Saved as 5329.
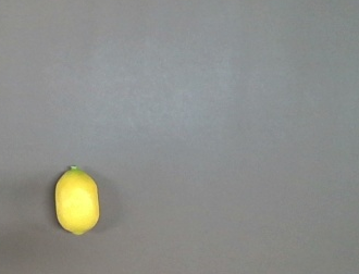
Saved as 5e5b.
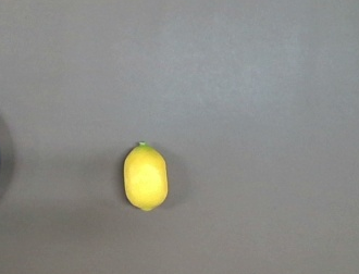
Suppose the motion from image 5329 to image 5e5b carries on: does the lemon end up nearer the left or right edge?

right

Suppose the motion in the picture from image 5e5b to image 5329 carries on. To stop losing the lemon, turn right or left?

left

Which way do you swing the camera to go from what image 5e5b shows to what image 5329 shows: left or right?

right

